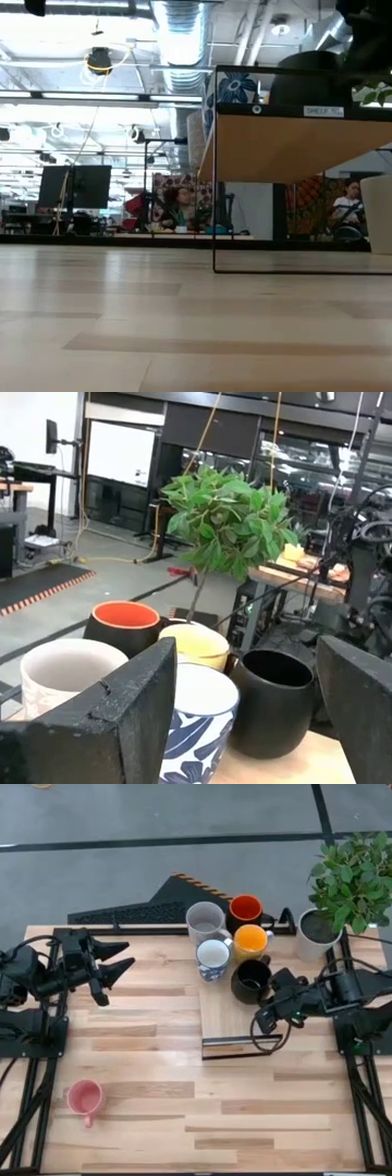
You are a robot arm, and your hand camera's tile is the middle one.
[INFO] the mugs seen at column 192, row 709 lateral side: left
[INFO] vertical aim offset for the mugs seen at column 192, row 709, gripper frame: 5.6 inches down
